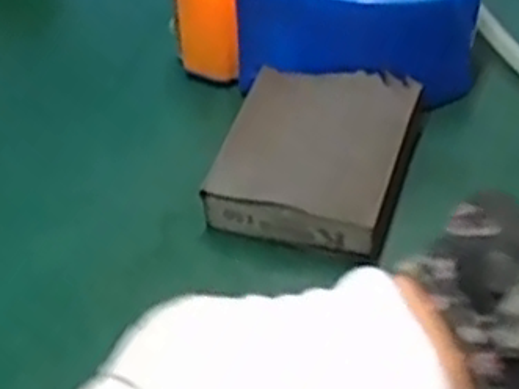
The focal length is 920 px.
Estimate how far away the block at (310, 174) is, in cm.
37.7
